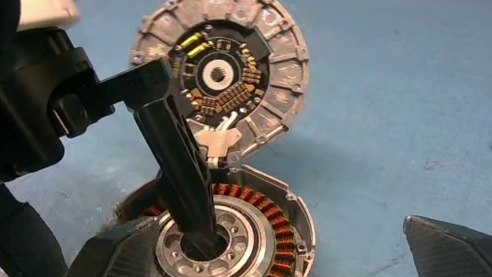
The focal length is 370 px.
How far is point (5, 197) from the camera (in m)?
0.147
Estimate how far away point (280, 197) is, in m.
0.182
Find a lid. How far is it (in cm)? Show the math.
Pixel: (235, 47)
Opposite edges: (186, 96), (290, 15)
Size in pixels = √((290 - 186)² + (96 - 15)²) = 132 px
Actual size ≈ 6.5 cm
Distance = focal length · actual size / size in pixels = 370 · 6.5 / 132 = 18.2 cm
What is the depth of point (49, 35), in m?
0.116
